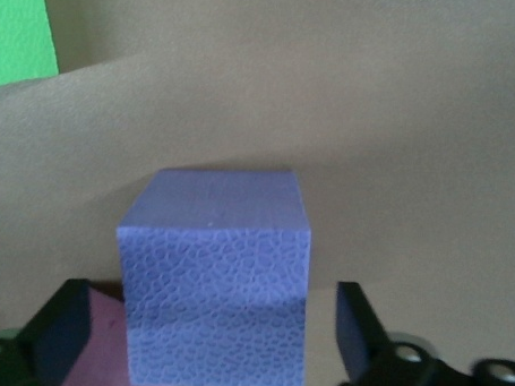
To protect a centred gripper from the pink block at (x=96, y=383), on which side should a bumper pad go, left or right?

Left.

To list the pink block at (x=96, y=383) after the blue-purple block at (x=215, y=241) when naming things across the image from one edge to the other, which edge, right or left, do you begin at?

Right.

Tearing strips off a print of this image starting at its bottom, which of the blue-purple block at (x=215, y=241) or the pink block at (x=96, y=383) is torn away first?

The pink block.

Rejecting the object shown higher in the frame, which of the pink block at (x=96, y=383) or the blue-purple block at (x=215, y=241) would be chosen?

The pink block.

